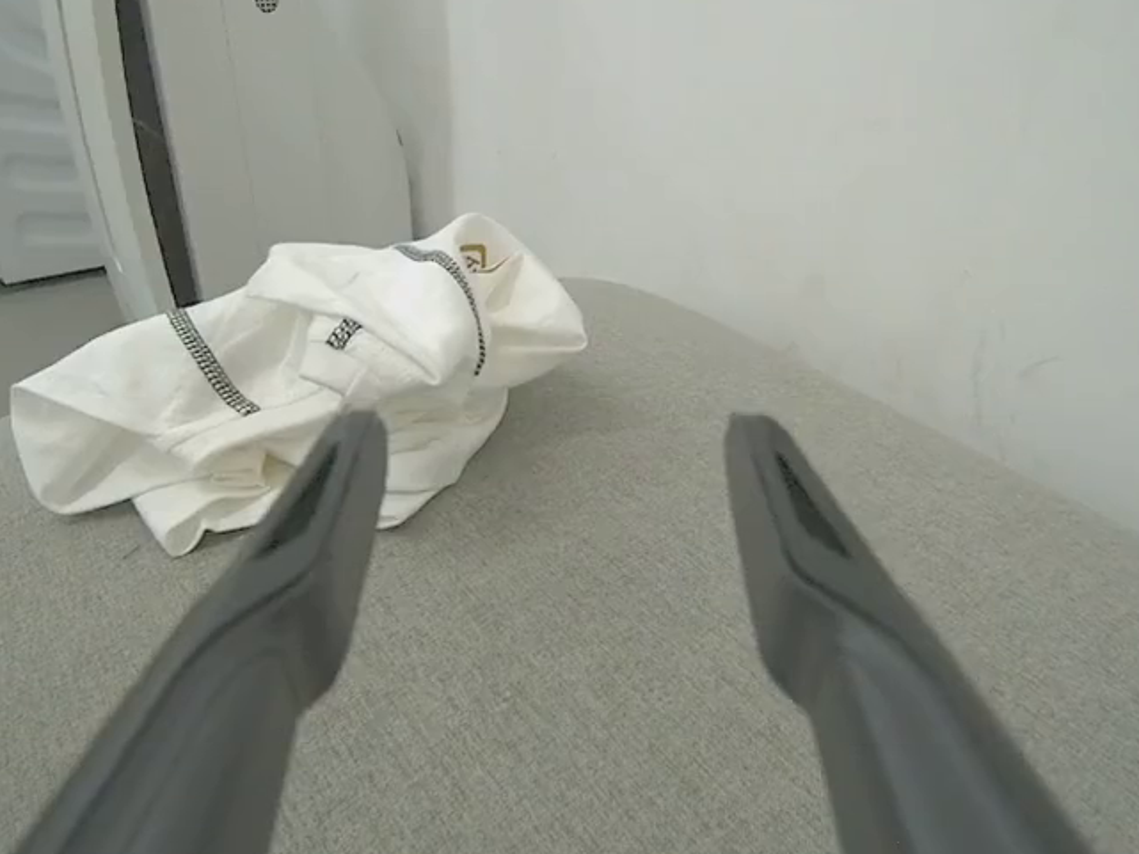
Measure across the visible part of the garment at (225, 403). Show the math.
Real size ≈ 26.2 cm
Edges: (14, 437), (586, 345)
Size in the image = √((586 - 14)² + (437 - 345)²) = 579 px
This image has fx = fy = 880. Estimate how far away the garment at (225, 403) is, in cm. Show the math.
Distance from the camera = focal length × real size / size in the image = 880 × 26.2 / 579 = 39.8 cm
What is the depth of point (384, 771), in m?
0.262
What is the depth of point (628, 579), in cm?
33.5
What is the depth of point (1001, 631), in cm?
31.7
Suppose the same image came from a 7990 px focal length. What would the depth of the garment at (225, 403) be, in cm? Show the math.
Distance from the camera = focal length × real size / size in the image = 7990 × 26.2 / 579 = 361.6 cm
